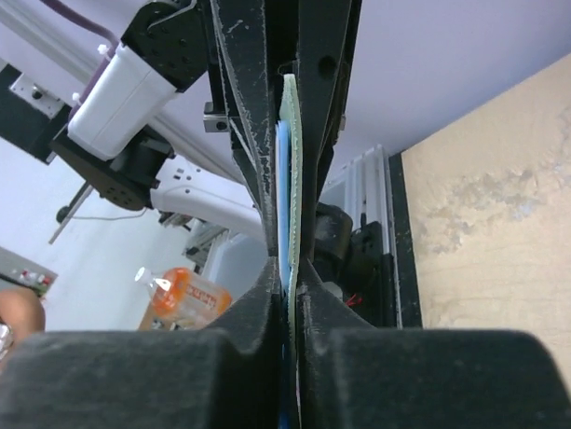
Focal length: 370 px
- Depth reading at pixel <551, 205>?
- About 0.41 m
- How far back from the lens is pixel <85, 251>?
- About 2.64 m
- Camera distance of pixel <164, 261>?
- About 2.96 m
- Calculate the distance from pixel <164, 261> to pixel <539, 17>.
- About 2.87 m
- Is pixel <56, 321> at less than 4.7 m from the camera?
- Yep
